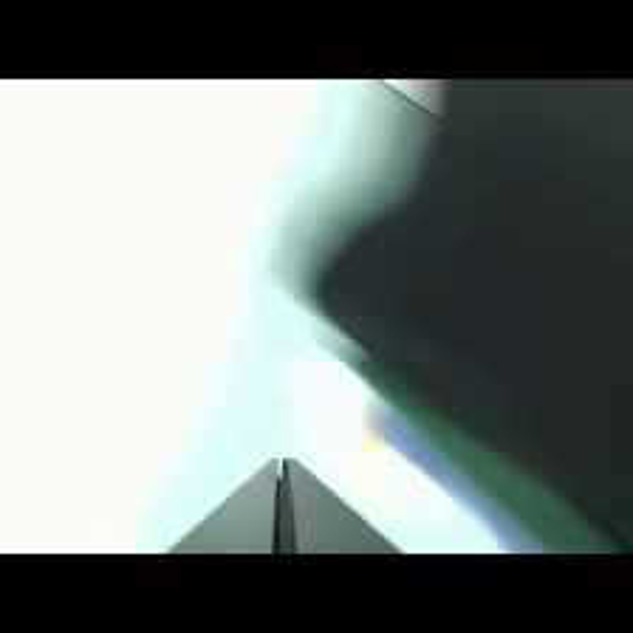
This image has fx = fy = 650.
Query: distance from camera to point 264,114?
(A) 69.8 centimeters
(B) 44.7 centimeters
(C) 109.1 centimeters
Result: B
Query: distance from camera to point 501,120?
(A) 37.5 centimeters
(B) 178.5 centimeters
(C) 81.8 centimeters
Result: A
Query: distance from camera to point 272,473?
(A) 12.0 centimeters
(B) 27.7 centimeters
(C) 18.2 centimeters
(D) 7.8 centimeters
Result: C
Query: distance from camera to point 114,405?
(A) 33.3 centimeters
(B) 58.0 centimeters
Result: B
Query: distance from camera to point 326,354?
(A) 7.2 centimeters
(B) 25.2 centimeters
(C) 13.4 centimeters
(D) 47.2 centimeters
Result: D
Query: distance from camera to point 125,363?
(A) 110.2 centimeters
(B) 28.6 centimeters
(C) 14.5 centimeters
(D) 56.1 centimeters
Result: D
